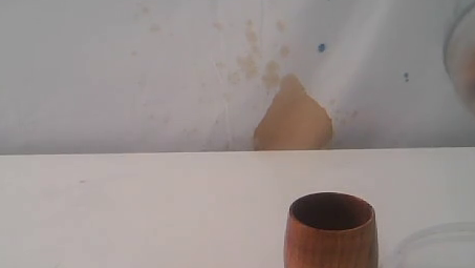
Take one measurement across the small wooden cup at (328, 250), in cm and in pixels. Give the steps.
True size ≈ 7.0 cm
Opposite edges: (284, 250), (378, 250)
Size in the image = 378 - 284 = 94 px
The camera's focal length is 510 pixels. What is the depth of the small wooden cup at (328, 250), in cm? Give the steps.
Depth = focal length * true size / size in the image = 510 * 7.0 / 94 = 38.0 cm
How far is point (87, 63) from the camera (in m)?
0.670
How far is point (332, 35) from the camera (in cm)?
63.3
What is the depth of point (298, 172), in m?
0.637
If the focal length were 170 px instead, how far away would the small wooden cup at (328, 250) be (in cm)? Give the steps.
Depth = focal length * true size / size in the image = 170 * 7.0 / 94 = 12.7 cm
